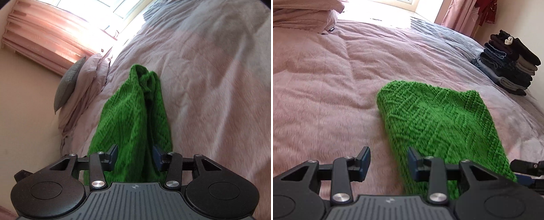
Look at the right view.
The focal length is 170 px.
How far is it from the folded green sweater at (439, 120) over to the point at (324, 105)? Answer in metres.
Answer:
I'd say 0.187 m.
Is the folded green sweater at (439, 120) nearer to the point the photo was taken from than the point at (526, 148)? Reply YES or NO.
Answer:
YES
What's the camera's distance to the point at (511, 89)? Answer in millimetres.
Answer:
Depth: 749 mm.
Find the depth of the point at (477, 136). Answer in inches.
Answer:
Its depth is about 9.3 in.
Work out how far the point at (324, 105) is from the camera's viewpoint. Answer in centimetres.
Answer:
25.2 cm from the camera.
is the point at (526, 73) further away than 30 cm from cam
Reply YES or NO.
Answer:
YES
